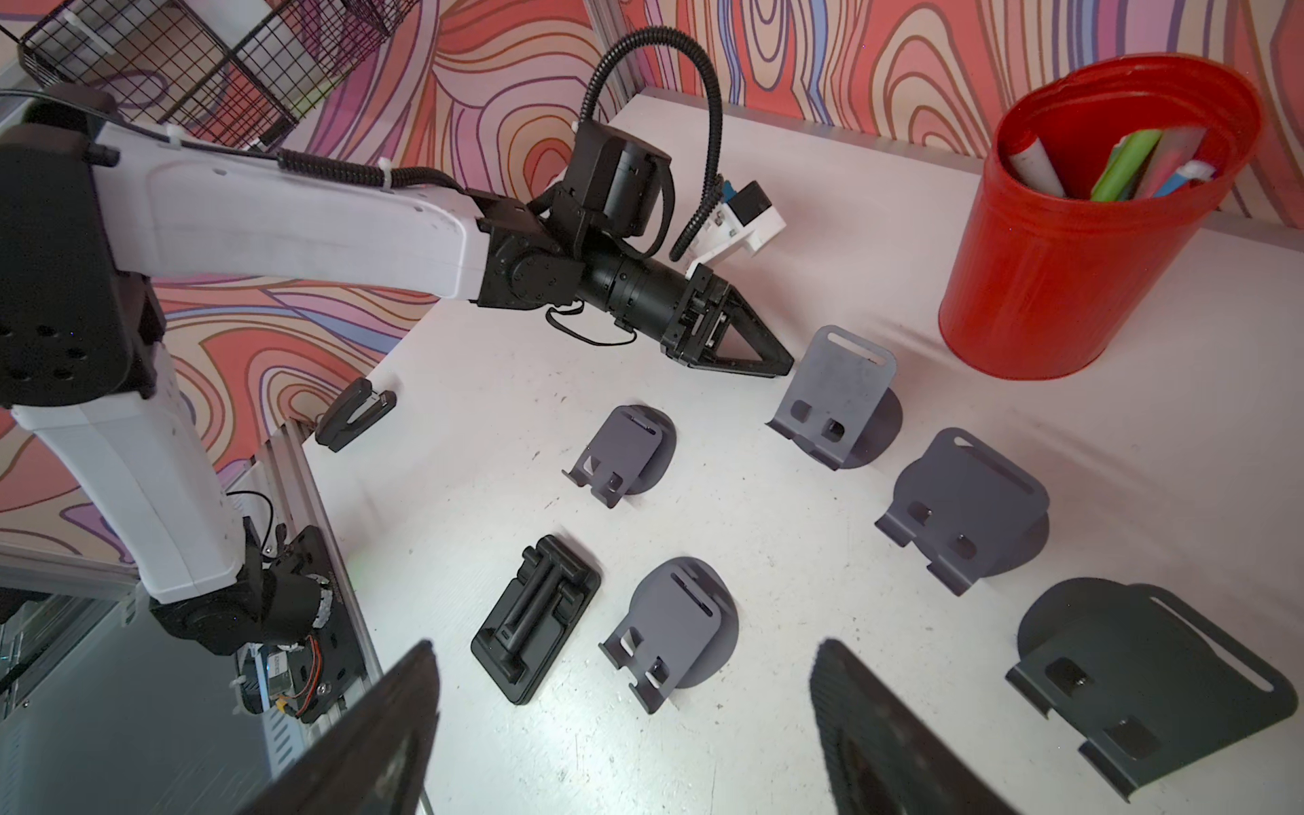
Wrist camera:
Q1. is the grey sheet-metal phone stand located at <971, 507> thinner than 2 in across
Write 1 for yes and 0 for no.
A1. 0

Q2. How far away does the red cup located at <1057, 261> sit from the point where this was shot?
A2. 10.1 in

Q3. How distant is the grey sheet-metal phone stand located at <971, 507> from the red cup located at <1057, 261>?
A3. 5.4 in

